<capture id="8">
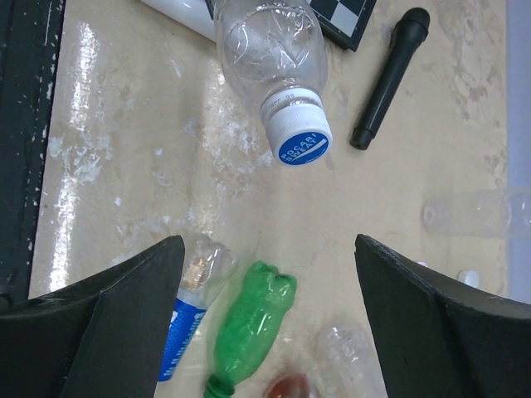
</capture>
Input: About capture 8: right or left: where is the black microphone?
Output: right
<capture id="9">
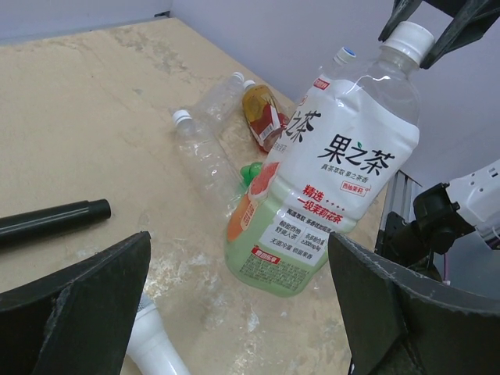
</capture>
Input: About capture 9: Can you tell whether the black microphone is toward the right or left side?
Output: left
